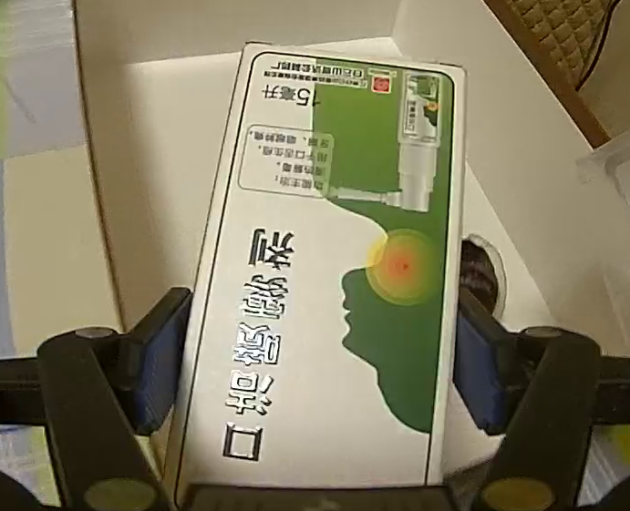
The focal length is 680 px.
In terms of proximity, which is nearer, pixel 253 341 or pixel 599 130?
pixel 253 341

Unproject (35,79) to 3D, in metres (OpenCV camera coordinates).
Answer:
(-0.196, -0.117, 0.434)

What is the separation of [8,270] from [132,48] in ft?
0.591

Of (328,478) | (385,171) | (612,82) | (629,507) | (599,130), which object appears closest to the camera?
(629,507)

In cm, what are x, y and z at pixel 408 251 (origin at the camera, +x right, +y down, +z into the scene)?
(2.0, -0.1, 14.2)

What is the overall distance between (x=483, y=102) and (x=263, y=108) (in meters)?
0.302

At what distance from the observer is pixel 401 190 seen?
0.478 ft

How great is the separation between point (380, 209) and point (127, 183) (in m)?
0.287

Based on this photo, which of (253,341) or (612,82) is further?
(612,82)

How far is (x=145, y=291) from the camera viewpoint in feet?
1.203

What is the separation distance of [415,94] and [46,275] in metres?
0.275

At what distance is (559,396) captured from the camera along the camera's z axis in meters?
0.086

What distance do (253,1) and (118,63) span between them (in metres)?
0.104

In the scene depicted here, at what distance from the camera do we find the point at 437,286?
0.140 meters

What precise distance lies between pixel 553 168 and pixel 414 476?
0.283m

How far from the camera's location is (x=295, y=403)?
0.429 ft

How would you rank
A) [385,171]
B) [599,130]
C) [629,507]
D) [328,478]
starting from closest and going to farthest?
[629,507], [328,478], [385,171], [599,130]

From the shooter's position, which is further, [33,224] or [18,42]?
[18,42]

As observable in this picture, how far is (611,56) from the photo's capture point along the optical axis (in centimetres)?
87.8

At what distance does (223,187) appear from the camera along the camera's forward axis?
0.144m

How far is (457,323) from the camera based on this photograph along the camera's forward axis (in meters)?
0.137

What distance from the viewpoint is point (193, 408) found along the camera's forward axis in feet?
0.423

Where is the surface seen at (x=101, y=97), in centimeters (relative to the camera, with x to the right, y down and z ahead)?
(-14.3, -10.2, 43.1)
